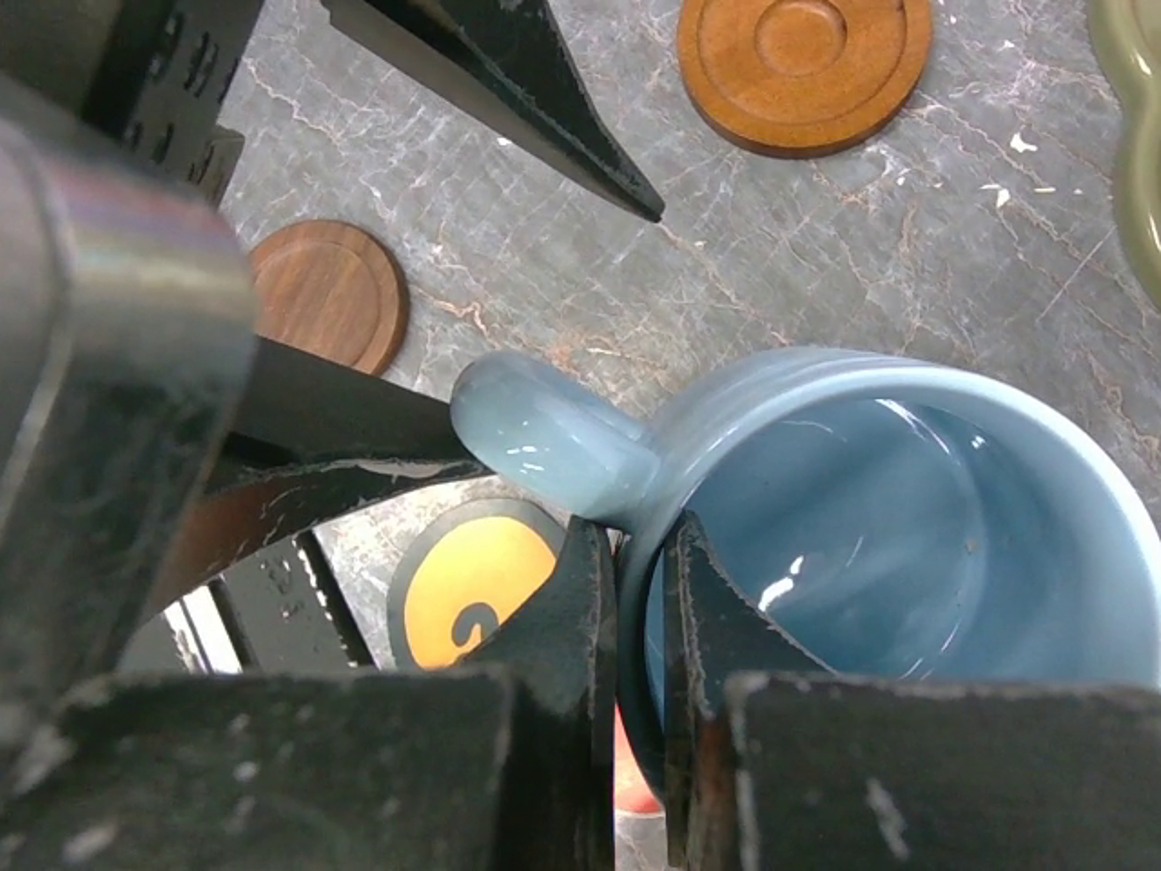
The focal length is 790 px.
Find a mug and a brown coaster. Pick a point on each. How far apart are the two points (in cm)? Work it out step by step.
Mug: pixel (927, 525), depth ≈ 18.5 cm
Brown coaster: pixel (800, 68), depth ≈ 34.2 cm
Difference in the image plane ≈ 18.3 cm
Depth difference = 34.2 − 18.5 = 15.7 cm
Straight-line distance = √(difference in the image plane² + depth difference²) = √(18.3² + 15.7²) = 24.1 cm
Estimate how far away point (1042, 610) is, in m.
0.157
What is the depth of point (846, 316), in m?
0.329
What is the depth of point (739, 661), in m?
0.079
